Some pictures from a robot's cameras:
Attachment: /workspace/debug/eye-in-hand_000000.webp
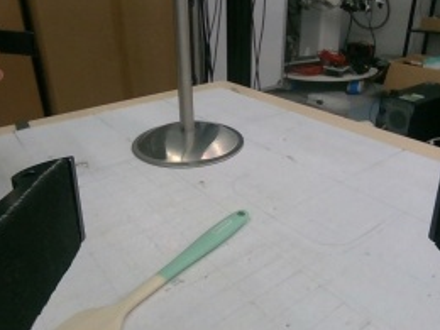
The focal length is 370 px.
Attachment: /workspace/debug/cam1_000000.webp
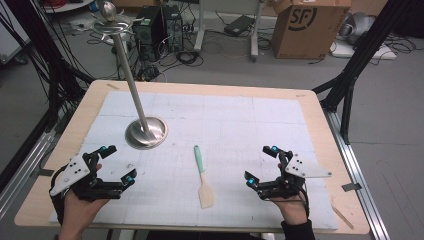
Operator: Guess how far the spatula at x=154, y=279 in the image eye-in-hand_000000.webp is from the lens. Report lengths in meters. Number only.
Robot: 0.27
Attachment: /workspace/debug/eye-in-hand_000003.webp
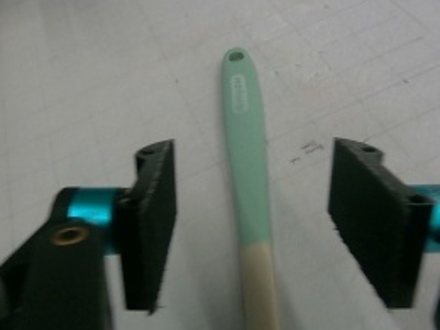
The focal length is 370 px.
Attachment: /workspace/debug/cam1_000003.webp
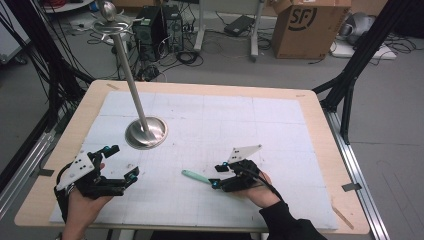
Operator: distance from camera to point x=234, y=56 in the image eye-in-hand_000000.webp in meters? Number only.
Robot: 1.50
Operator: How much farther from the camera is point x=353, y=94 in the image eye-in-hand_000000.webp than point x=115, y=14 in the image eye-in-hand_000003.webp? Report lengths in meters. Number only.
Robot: 2.73
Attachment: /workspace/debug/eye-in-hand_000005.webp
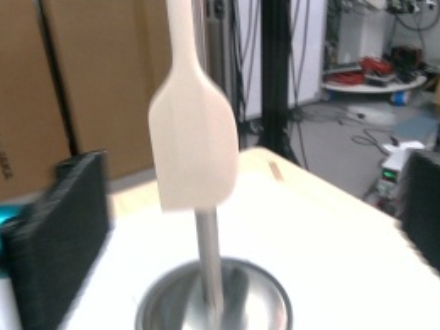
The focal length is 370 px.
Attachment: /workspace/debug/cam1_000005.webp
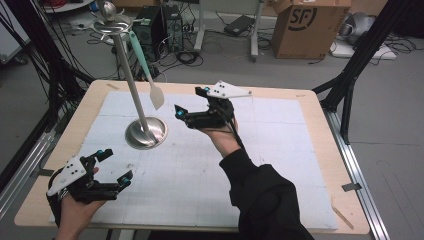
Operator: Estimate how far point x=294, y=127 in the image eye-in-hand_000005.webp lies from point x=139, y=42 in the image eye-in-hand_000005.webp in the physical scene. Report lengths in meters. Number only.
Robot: 1.19
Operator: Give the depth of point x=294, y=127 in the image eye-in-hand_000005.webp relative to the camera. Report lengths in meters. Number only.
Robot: 2.45
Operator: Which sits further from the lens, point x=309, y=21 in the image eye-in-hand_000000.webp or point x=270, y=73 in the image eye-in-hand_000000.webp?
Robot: point x=309, y=21 in the image eye-in-hand_000000.webp
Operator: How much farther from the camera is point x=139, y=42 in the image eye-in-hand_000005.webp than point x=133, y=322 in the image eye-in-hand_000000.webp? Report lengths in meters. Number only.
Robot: 1.47
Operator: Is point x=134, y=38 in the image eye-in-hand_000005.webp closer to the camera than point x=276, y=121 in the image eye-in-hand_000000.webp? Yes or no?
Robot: No
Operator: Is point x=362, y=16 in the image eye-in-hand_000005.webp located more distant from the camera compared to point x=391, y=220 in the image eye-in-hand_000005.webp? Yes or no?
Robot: Yes
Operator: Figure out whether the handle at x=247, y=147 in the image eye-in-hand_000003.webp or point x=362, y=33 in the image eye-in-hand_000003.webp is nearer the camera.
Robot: handle at x=247, y=147 in the image eye-in-hand_000003.webp
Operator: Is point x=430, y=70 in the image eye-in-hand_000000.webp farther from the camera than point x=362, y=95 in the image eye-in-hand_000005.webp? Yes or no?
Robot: No
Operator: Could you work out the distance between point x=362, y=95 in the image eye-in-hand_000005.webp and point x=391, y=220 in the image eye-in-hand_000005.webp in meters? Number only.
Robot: 2.68
